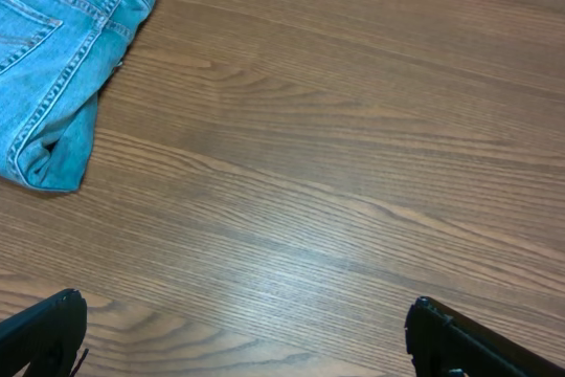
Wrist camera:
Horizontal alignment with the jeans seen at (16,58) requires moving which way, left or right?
left
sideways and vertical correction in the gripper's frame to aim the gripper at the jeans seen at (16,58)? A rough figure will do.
left 23 cm; up 4 cm
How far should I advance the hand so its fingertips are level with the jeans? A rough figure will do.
around 29 cm
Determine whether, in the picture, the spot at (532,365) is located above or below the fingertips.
below
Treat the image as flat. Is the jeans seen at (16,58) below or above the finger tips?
above
